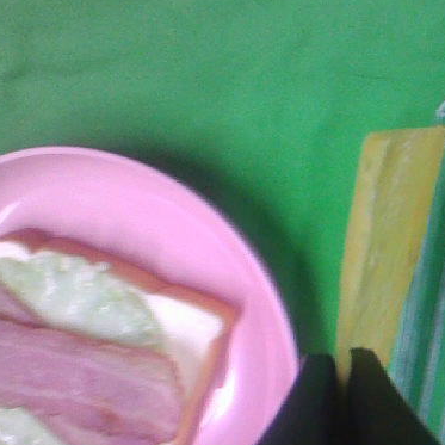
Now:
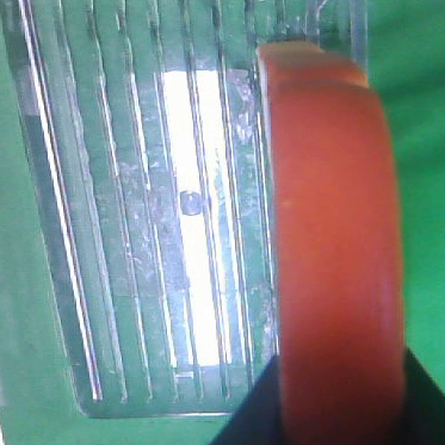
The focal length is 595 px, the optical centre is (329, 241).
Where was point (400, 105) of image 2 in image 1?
out of view
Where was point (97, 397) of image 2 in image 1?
out of view
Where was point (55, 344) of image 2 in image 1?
hidden
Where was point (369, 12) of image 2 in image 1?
out of view
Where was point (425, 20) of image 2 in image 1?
out of view
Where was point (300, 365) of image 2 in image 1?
moved
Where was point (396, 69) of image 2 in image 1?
out of view
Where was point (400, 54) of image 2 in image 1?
out of view
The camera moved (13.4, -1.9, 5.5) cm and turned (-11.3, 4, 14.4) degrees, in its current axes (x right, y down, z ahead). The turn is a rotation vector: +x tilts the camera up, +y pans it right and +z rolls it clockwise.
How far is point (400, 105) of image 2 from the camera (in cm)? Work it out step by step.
Match in image 1: out of view, so can't triangulate
Depth ≈ 21.6 cm
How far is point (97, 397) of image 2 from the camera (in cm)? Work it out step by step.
Match in image 1: out of view, so can't triangulate
Depth ≈ 25.6 cm
